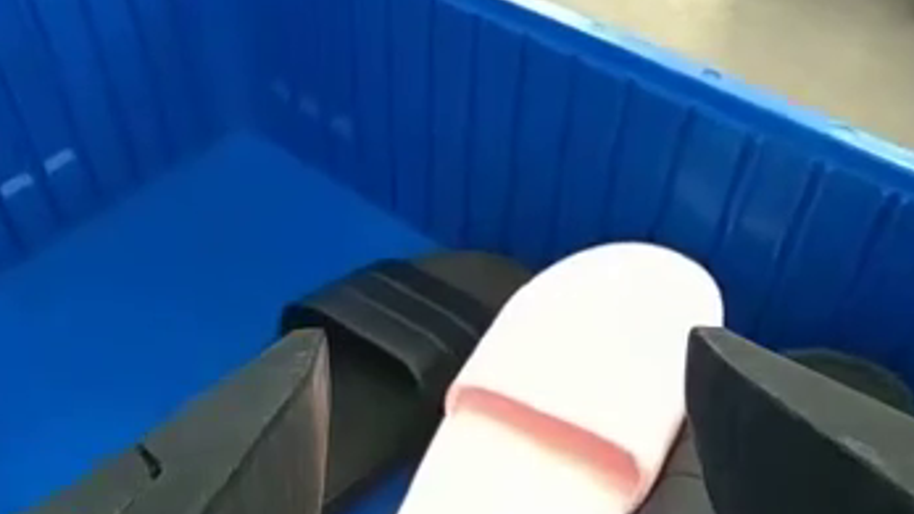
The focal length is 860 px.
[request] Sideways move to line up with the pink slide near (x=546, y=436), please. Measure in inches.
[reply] Right 1.3 in.
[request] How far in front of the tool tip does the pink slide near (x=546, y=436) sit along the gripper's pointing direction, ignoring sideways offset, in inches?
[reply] 8.7 in.
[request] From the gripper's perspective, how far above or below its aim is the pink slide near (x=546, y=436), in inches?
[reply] Down 6.5 in.
